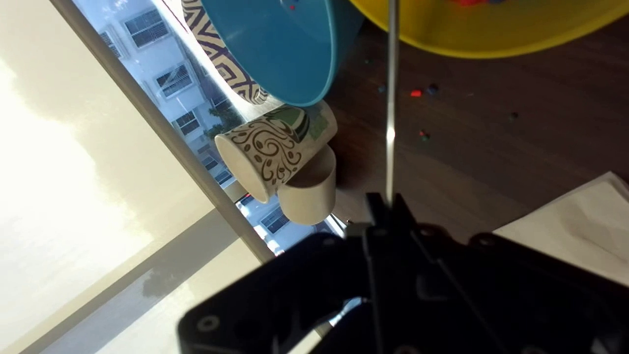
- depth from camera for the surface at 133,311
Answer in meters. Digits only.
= 0.761
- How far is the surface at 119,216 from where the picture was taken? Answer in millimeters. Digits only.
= 787
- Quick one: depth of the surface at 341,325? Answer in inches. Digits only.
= 3.5
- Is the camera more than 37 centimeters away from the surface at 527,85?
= no
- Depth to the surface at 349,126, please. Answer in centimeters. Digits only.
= 38.0
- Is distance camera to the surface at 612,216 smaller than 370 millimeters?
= yes
